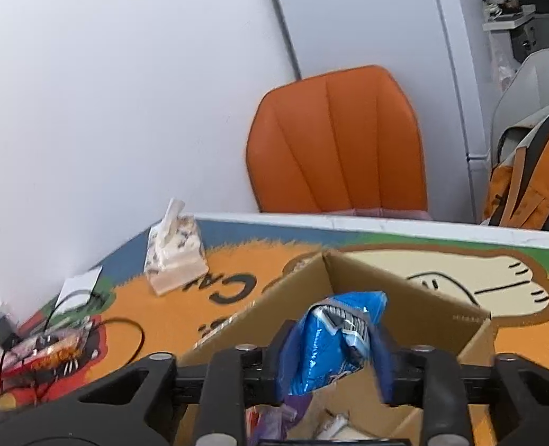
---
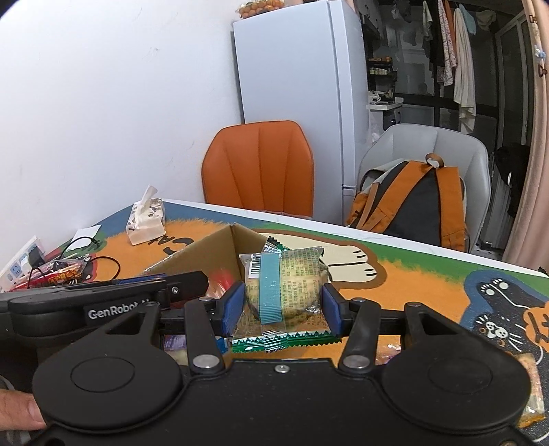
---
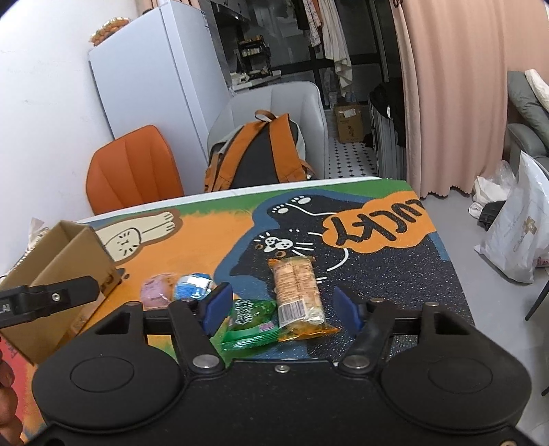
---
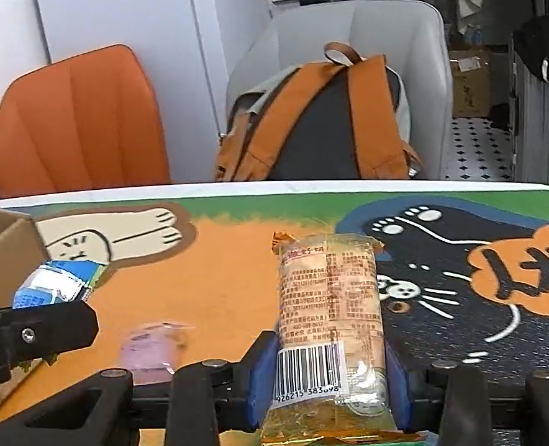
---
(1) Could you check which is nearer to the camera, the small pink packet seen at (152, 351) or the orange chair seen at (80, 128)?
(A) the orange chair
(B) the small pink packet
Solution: (B) the small pink packet
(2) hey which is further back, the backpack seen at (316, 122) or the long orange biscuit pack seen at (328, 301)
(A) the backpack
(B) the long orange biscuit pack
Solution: (A) the backpack
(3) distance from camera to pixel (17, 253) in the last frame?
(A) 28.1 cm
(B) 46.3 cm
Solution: (A) 28.1 cm
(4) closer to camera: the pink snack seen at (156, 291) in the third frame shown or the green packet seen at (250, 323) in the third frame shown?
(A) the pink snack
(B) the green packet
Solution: (B) the green packet
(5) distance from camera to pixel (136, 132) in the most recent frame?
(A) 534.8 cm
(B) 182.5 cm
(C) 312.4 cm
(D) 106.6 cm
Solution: (D) 106.6 cm
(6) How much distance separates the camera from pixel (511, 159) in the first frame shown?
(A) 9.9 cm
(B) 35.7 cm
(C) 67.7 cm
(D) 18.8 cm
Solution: (C) 67.7 cm
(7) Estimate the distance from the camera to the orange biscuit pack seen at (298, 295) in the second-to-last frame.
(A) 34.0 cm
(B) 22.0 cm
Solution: (B) 22.0 cm
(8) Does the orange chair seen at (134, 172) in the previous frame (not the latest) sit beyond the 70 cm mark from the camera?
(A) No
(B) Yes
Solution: (B) Yes
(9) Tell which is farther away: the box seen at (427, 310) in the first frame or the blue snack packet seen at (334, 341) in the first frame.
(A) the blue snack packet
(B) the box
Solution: (B) the box
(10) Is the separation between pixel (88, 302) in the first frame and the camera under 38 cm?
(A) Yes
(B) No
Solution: (B) No
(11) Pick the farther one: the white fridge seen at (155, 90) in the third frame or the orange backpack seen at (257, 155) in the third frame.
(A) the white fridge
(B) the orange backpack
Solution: (A) the white fridge
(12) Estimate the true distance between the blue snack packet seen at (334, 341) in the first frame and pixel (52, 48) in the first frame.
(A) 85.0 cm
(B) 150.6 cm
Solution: (A) 85.0 cm
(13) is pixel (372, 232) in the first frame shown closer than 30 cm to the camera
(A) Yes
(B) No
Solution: (B) No
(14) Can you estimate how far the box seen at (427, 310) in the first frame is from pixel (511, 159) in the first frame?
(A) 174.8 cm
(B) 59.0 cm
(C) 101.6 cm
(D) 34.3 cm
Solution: (B) 59.0 cm
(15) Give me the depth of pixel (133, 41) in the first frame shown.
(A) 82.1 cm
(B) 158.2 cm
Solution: (A) 82.1 cm
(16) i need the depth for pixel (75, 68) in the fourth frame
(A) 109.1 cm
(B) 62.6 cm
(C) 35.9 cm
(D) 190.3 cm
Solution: (A) 109.1 cm
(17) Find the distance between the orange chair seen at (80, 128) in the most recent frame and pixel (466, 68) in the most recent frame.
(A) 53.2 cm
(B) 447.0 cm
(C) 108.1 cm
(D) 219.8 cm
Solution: (D) 219.8 cm
